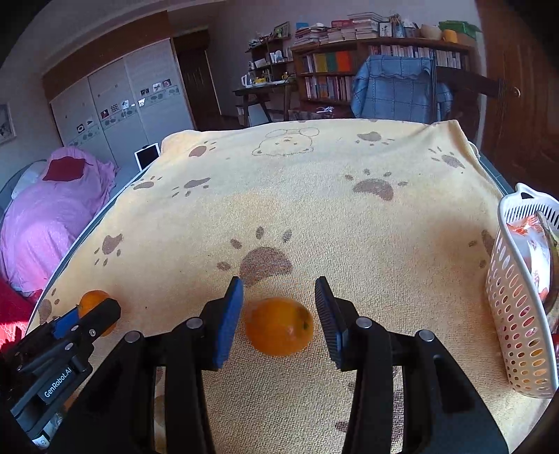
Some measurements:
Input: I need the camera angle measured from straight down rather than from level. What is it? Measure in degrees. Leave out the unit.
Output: 46
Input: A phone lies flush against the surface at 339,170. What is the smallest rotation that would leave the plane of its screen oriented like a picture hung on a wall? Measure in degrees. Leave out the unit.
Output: 90
